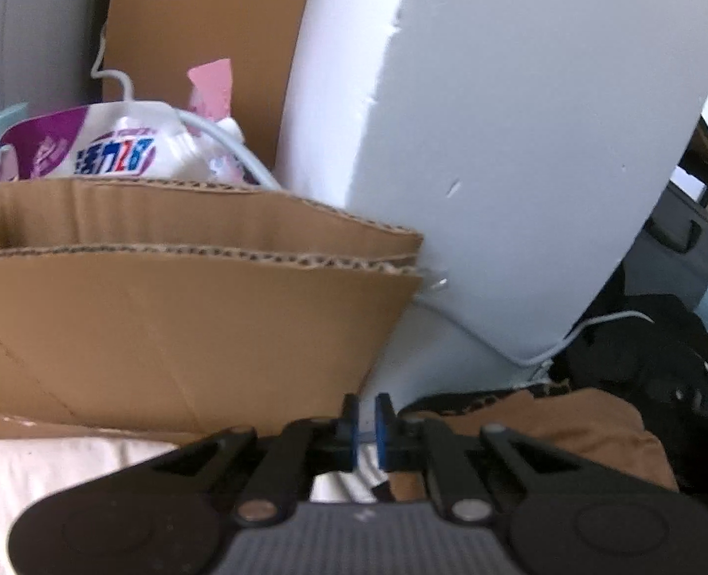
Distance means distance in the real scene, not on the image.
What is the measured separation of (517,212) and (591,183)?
55mm

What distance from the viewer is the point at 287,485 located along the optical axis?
64 mm

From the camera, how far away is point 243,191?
0.155m

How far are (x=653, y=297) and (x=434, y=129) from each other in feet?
1.682

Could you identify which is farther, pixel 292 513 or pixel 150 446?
pixel 150 446

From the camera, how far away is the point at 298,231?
159 mm

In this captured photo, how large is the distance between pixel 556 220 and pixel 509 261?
0.042 meters

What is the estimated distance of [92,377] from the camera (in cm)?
17.2

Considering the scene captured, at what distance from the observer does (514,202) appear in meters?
0.190

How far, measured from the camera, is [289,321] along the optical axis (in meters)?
0.151

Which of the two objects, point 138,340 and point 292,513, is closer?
point 292,513

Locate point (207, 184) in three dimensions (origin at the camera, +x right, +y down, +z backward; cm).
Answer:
(-6.7, -4.8, -15.4)

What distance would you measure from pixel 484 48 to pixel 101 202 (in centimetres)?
19.3

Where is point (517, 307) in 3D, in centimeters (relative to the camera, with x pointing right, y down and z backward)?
(12.0, 1.4, -24.9)

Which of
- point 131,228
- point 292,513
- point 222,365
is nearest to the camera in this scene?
point 292,513

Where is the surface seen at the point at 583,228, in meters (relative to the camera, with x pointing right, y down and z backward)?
(0.152, -0.042, -0.206)

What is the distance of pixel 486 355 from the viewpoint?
0.919ft

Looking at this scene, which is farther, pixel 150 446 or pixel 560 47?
pixel 150 446

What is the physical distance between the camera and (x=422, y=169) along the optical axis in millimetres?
169

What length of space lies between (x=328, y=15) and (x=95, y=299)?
0.238 meters

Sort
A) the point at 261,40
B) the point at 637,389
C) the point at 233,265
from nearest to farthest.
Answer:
1. the point at 233,265
2. the point at 637,389
3. the point at 261,40

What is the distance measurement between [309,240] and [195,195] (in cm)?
5.8

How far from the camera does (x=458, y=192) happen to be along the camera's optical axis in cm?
18.1
